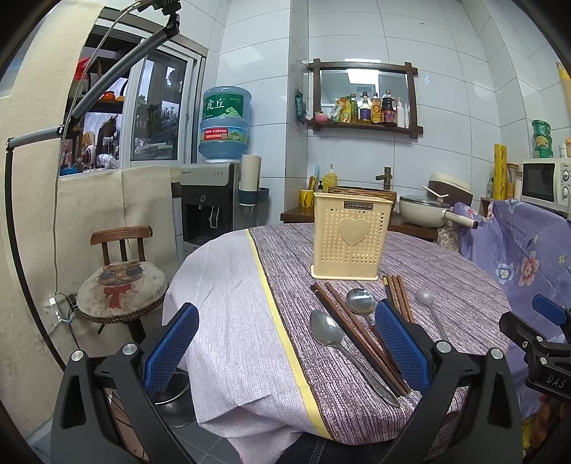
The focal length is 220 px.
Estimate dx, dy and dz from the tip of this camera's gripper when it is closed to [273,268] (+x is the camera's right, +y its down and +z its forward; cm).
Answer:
(-2.5, 2.4, 31.0)

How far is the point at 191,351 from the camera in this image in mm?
215

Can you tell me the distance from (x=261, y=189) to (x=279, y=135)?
0.320 m

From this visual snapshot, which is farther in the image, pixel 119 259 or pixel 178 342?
pixel 119 259

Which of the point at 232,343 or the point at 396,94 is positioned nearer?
the point at 232,343

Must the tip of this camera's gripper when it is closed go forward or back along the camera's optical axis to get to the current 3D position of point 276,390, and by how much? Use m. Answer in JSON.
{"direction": "forward", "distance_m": 0.036}

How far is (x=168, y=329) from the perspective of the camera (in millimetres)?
79

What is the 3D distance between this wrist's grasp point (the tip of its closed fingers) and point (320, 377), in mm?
121

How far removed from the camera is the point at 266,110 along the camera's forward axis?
1.043 m

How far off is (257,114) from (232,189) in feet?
1.609

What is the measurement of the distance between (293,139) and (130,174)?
0.874 metres

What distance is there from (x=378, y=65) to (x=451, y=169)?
2.808 ft

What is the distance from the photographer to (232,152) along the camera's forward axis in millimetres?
1001

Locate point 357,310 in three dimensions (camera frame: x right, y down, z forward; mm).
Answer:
(102, 101, 291)

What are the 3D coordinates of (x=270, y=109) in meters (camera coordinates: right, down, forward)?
(-0.086, -0.709, 1.035)

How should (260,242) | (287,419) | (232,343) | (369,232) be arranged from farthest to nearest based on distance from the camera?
(260,242) > (369,232) > (232,343) > (287,419)

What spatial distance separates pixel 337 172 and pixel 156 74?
1275 millimetres

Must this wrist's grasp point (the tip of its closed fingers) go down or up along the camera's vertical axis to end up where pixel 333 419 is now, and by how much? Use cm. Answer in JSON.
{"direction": "down", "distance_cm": 12.0}

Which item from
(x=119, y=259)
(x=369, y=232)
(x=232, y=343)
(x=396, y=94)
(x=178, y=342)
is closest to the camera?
(x=178, y=342)

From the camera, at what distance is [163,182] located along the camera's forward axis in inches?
36.77

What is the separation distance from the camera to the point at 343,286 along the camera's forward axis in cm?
37.4

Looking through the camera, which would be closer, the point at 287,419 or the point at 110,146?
the point at 287,419

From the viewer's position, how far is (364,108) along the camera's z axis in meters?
1.132

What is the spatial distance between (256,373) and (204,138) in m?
1.047

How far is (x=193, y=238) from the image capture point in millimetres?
1100

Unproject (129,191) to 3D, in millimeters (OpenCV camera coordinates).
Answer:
(-677, -211, 755)

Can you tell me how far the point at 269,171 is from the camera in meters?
1.132
